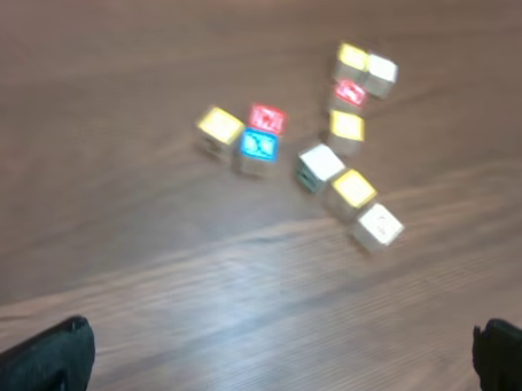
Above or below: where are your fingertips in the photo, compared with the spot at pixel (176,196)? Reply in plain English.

In the photo, the fingertips are below the spot at pixel (176,196).

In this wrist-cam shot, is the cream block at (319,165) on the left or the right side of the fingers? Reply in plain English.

Looks like right.

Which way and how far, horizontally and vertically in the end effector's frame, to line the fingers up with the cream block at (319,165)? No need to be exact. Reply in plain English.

Go 36 millimeters to the right and 47 millimeters down.

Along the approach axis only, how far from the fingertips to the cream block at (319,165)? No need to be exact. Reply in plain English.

About 258 millimeters, forward only.

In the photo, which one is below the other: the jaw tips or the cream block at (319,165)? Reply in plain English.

The jaw tips appear below the cream block at (319,165) in the photo.

